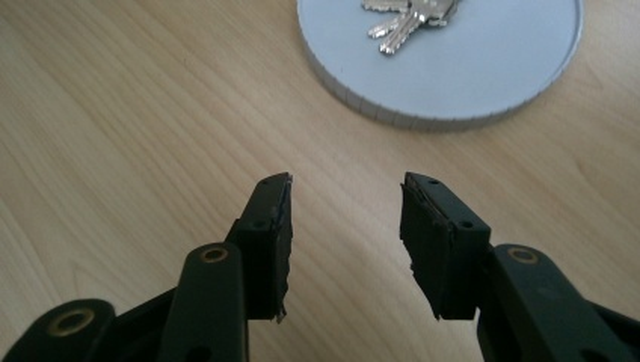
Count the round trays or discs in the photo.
There is one round disc.
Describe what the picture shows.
A black two-jawed gripper is open above a light wood-grain surface, with a bunch of keys resting on a round pale blue-grey disc ahead of it.
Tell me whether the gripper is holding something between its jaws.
No, it's empty.
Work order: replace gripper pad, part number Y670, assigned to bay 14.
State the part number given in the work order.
Y670
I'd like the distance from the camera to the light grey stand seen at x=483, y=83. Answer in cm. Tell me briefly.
The depth of the light grey stand seen at x=483, y=83 is 18.1 cm.
